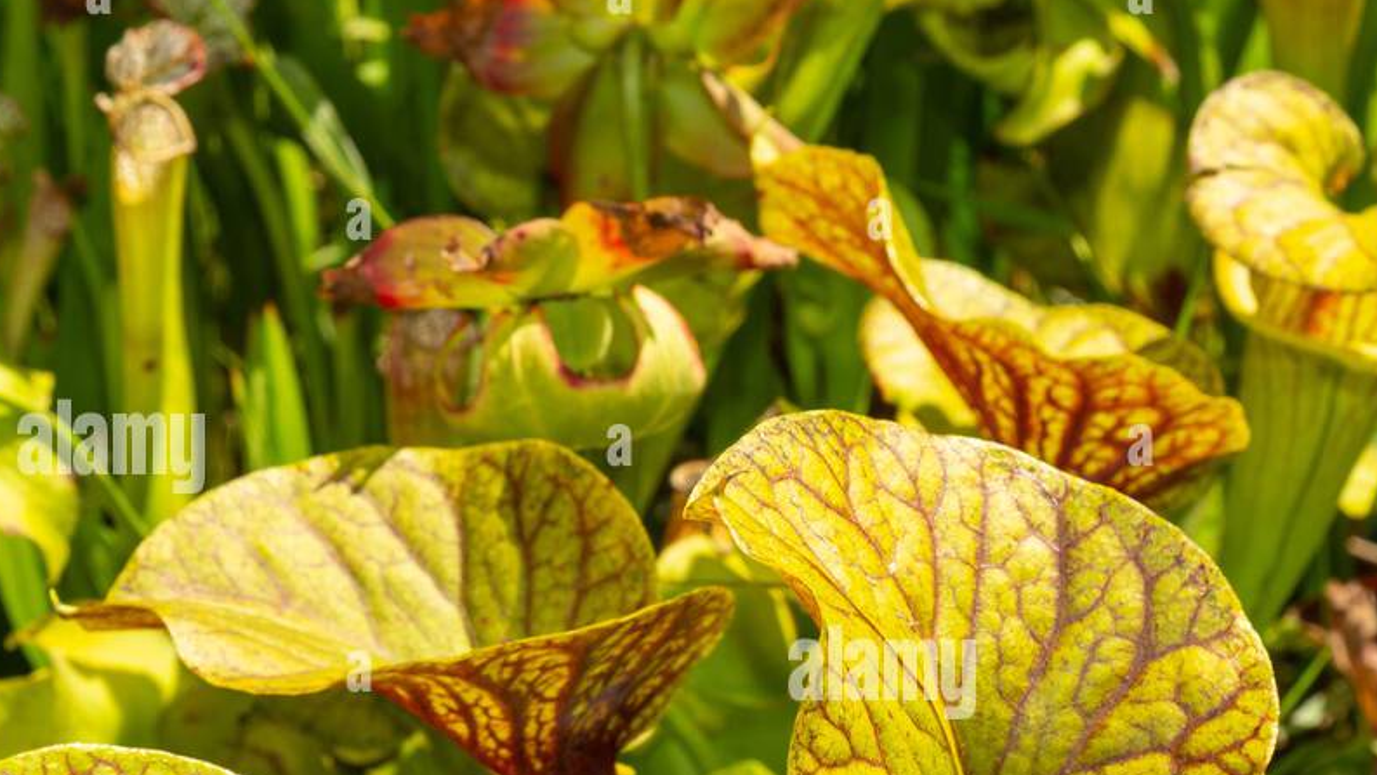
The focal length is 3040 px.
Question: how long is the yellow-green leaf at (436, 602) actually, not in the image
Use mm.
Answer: 106 mm

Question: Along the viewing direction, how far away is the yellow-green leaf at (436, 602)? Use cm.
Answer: 58.2 cm

